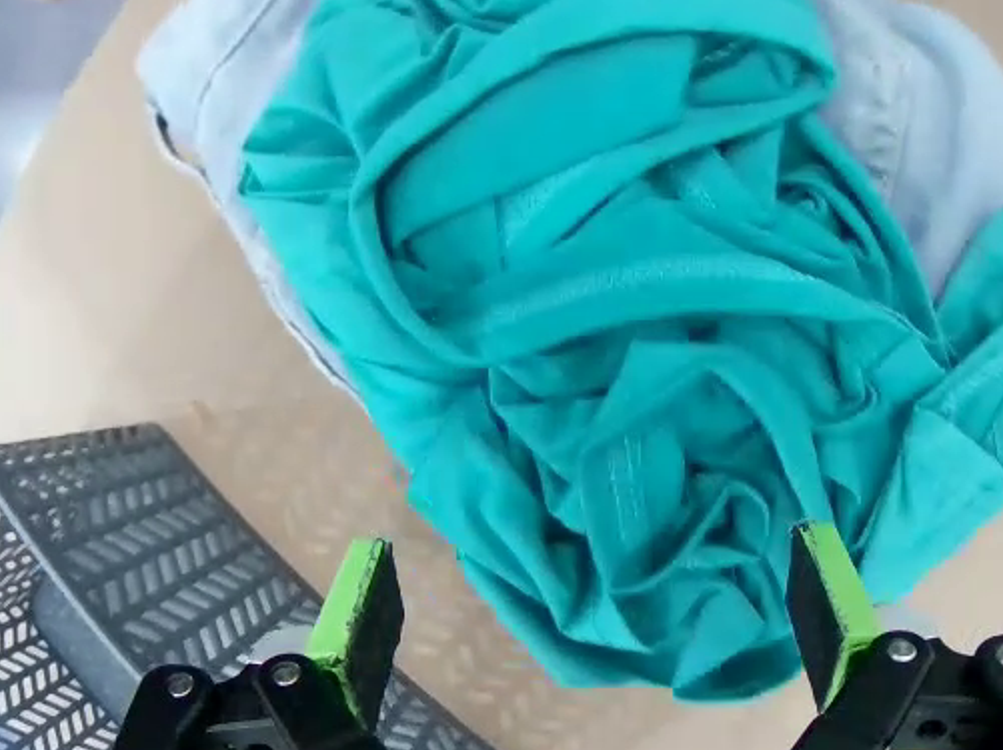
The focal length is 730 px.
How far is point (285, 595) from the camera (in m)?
0.301
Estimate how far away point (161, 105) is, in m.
0.206
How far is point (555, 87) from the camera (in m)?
0.159
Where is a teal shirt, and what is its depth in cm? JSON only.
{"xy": [619, 285], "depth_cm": 15.6}
